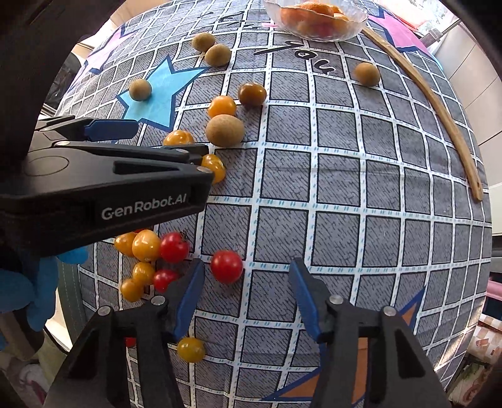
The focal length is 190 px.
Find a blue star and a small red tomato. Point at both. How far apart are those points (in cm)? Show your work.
Blue star: at (156, 111), depth ~ 16.1 cm
Small red tomato: at (227, 266), depth ~ 11.6 cm
Difference across the image ~ 15.9 cm
Depth difference = 16.1 - 11.6 = 4.5 cm
Distance = sqrt(difference across the image**2 + depth difference**2) = sqrt(15.9**2 + 4.5**2) = 16.5 cm
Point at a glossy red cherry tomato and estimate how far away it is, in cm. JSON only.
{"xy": [162, 276], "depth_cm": 12.3}
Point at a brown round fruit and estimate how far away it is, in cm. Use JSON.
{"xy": [223, 129], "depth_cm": 12.3}
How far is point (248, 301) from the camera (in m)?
0.126
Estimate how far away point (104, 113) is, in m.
0.179
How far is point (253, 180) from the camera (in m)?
0.135
